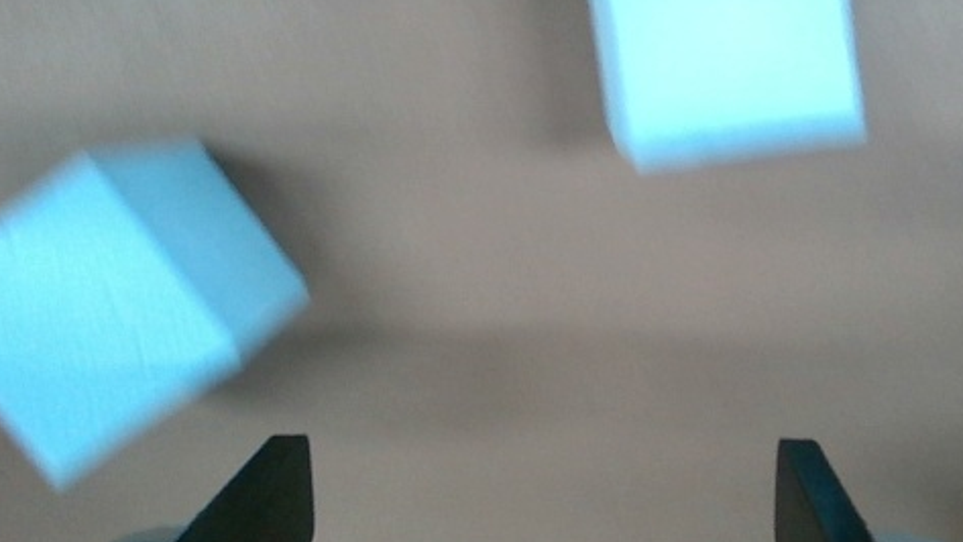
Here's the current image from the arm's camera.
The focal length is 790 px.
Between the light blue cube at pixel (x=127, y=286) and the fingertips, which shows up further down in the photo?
The fingertips are further down in the photo.
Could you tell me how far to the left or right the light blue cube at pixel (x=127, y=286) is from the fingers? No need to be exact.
From here, 10 centimetres left.
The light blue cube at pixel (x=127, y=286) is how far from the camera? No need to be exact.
Depth: 19 centimetres.
